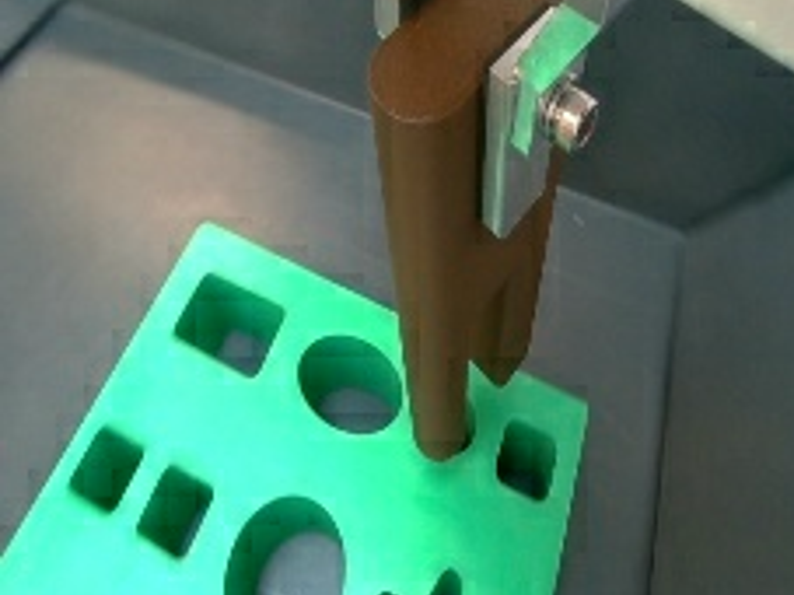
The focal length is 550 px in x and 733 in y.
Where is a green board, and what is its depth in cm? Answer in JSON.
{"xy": [215, 439], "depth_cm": 26.7}
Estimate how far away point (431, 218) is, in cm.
13.1
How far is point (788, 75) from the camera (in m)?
0.313
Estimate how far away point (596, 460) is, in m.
0.321
